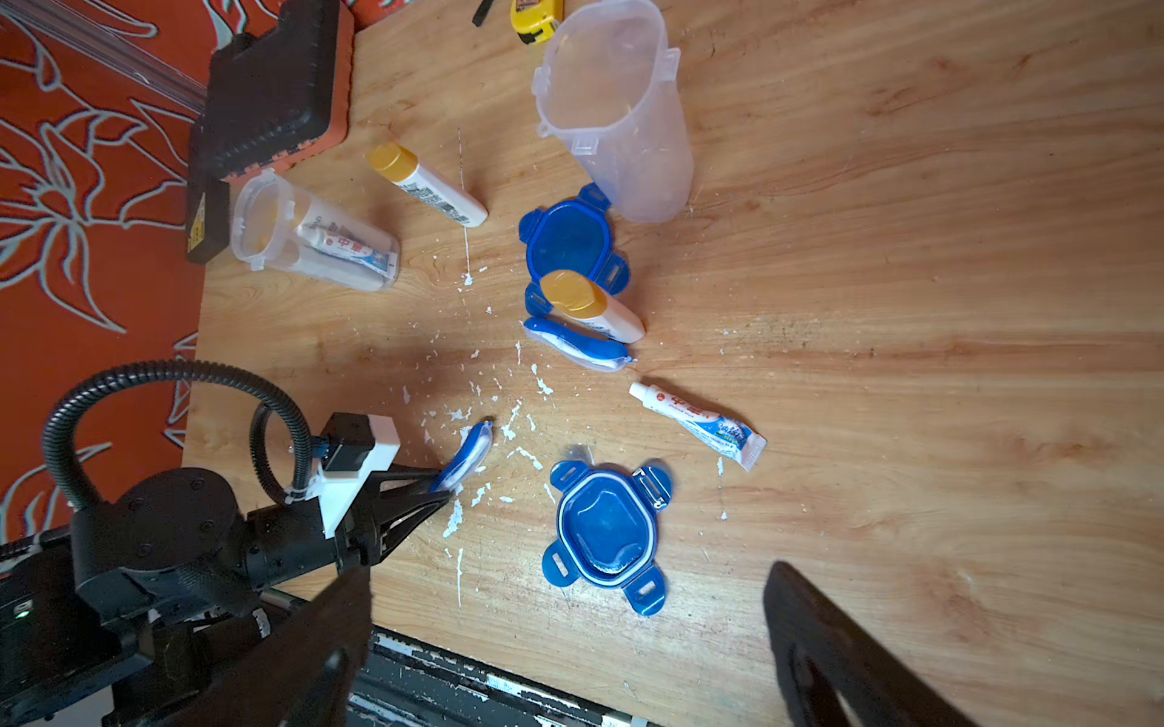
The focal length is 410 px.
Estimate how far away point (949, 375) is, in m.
0.26
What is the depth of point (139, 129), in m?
0.67
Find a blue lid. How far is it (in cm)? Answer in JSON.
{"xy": [567, 235], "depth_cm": 38.2}
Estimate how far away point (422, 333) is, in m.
0.46
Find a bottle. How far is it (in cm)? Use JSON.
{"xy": [390, 157], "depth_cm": 33.4}
